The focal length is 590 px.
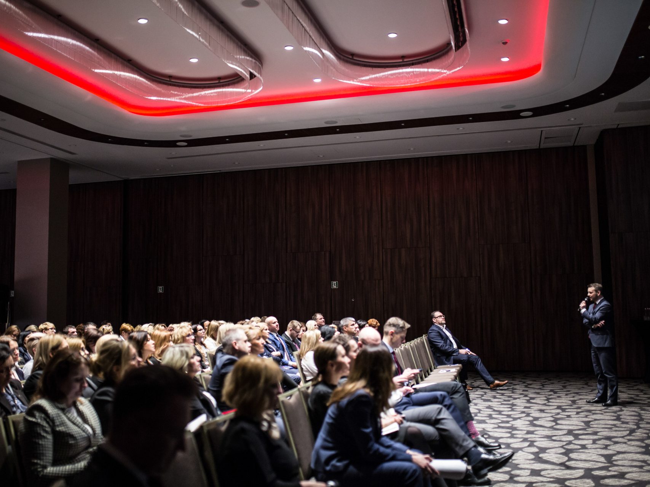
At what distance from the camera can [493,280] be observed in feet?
41.3

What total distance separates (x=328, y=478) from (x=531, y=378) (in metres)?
8.87

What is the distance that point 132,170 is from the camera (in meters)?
13.9

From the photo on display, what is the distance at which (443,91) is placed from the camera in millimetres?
9437

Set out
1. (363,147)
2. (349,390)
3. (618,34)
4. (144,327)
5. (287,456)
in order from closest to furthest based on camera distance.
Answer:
(287,456) → (349,390) → (618,34) → (144,327) → (363,147)

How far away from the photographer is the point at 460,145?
484 inches

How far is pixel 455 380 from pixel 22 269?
31.1 feet

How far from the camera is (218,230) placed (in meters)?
14.2

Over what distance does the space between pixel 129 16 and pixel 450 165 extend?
7.87 metres

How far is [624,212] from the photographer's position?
10.9 meters

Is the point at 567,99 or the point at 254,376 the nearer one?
the point at 254,376

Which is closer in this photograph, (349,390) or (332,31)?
(349,390)

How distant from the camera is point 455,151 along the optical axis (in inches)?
505

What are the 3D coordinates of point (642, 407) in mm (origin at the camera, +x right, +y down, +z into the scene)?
(4136, 2137, 7687)

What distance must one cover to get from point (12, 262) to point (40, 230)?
4.31 m

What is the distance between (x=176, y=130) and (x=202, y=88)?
5.51 feet

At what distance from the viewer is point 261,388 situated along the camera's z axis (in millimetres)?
2540

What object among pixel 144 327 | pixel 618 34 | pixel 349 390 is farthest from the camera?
pixel 144 327

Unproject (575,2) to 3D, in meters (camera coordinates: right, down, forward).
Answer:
(2.75, -2.64, 6.46)

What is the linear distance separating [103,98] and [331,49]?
3.96 m

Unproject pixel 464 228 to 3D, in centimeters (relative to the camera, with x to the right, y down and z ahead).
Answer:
(304, -32, 1285)

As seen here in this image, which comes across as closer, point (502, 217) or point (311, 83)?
point (311, 83)

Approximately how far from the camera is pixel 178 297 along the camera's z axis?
14.3 meters
